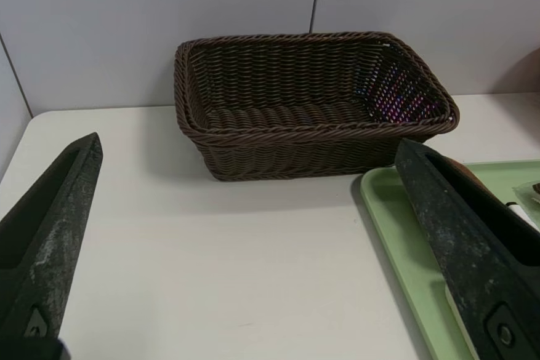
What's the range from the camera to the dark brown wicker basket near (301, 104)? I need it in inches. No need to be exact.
23 in
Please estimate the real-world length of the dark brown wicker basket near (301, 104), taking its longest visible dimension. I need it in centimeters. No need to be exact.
29 cm
